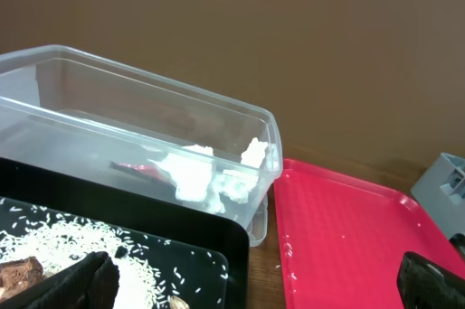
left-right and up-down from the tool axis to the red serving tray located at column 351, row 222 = right 14cm, then down 21cm
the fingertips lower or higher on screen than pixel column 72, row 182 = lower
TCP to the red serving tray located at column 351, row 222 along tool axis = 29cm
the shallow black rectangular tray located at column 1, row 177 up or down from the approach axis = down
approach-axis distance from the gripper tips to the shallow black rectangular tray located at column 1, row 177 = 17cm
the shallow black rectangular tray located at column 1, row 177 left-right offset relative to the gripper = left 24cm
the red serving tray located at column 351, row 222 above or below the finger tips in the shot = above
